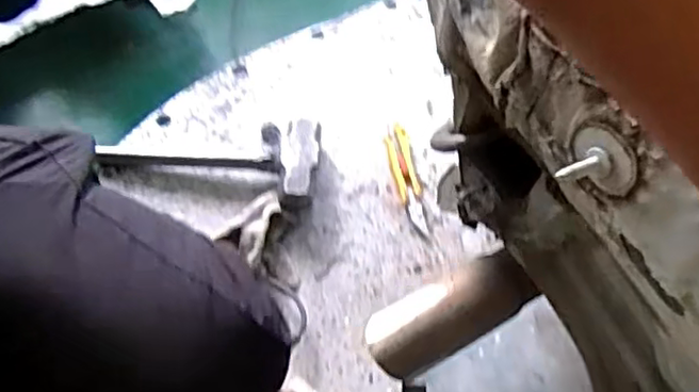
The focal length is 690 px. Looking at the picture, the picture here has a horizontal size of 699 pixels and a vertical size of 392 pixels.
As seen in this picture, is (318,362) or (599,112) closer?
(599,112)

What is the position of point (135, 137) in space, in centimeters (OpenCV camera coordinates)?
(-30.6, -8.3, 98.2)

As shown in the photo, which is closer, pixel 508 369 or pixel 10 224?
pixel 10 224

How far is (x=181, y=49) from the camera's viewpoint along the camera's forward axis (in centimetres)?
182.2

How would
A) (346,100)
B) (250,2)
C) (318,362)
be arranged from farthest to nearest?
1. (250,2)
2. (346,100)
3. (318,362)

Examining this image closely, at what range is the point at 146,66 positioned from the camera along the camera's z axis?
1.803 m

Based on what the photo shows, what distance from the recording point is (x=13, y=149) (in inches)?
18.94

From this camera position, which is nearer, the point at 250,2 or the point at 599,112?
the point at 599,112

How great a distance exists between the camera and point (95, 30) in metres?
1.501

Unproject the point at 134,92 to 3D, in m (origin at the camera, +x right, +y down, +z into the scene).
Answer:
(-0.571, -0.276, 1.823)

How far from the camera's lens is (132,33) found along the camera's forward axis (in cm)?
153.7

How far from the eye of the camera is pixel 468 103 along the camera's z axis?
0.500 m

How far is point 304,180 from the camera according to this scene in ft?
2.953

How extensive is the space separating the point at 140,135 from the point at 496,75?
29.55 inches

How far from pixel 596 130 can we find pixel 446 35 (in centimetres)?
21.4

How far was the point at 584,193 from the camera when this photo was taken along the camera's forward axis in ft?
0.988

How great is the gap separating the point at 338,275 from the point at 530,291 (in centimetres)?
35.5

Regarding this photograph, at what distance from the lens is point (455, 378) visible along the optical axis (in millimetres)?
1310

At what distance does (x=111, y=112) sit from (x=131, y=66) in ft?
0.436

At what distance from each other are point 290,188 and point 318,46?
32.0 centimetres

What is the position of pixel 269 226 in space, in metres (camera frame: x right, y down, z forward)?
(-0.106, 0.040, 0.900)

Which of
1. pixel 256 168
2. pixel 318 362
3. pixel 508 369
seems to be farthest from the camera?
pixel 508 369
